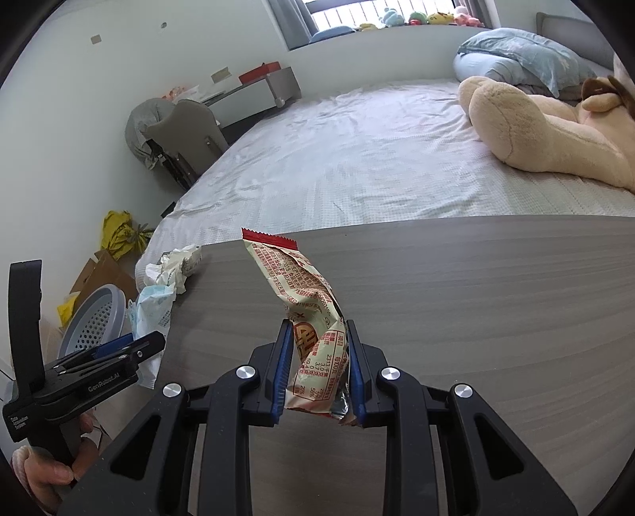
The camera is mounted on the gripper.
The estimated depth of the spot at (310, 385) from the camera is 9.2cm.
Between the spot at (278, 431) and the spot at (177, 111), the one that comes first in depth is the spot at (278, 431).
The camera is separated from the spot at (434, 106) by 69.3cm.
The spot at (497, 116) sits 28.3cm from the camera.
